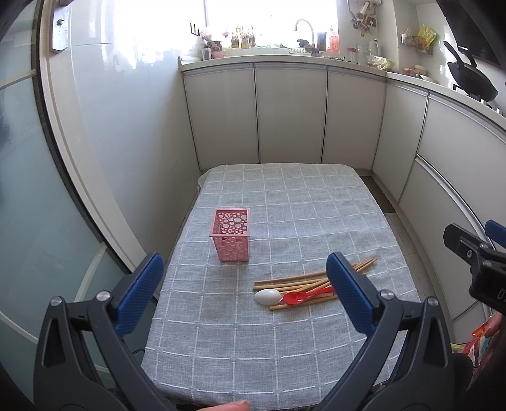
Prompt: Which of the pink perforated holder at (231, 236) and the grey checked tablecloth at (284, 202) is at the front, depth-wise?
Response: pink perforated holder

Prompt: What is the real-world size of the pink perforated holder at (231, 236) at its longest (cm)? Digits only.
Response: 11.7

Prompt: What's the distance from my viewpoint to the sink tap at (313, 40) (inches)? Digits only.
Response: 38.0

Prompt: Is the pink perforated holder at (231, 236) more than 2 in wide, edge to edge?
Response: Yes

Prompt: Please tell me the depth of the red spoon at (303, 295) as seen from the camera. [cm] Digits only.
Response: 32.9

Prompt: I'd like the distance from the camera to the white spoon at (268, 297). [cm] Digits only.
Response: 34.3

